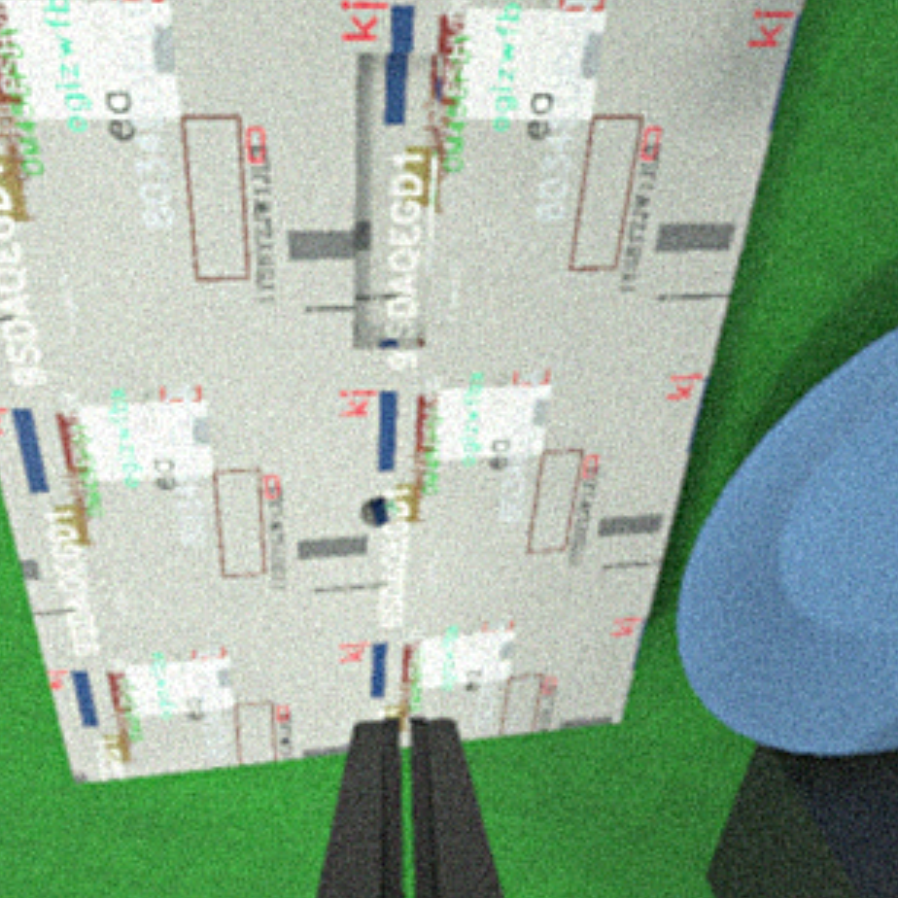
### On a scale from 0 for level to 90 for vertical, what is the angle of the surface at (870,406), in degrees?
26 degrees.

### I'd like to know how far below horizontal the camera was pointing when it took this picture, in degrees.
54 degrees.

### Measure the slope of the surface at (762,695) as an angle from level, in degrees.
24 degrees.

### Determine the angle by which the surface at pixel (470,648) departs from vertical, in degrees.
90 degrees.

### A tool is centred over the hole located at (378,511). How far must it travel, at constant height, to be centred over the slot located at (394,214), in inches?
2 in.

